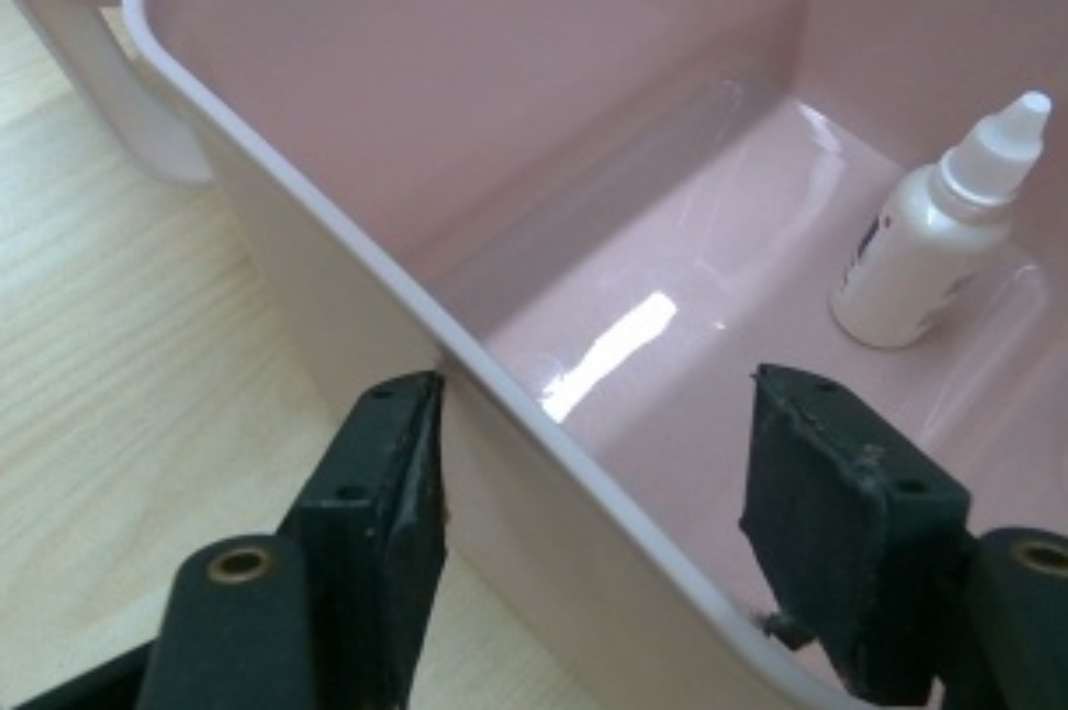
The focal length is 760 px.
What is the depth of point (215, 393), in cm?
22.1
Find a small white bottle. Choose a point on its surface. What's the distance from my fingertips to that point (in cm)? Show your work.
Where the fingertips would meet: pixel (608, 418), depth ≈ 11.2 cm
Small white bottle: pixel (933, 225), depth ≈ 19.2 cm
Forward = object depth - fingertip depth = 19.2 - 11.2 = 8.0 cm
Right of the fingertips ≈ 9.0 cm
Down from the fingertips ≈ -4.4 cm
Total distance = sqrt(forward^2 + right^2 + down^2) = sqrt(8.0^2 + 9.0^2 + (-4.4)^2) = 12.8 cm
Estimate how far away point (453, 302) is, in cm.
23.5
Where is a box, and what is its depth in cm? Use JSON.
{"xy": [376, 285], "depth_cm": 9.2}
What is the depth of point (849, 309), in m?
0.233
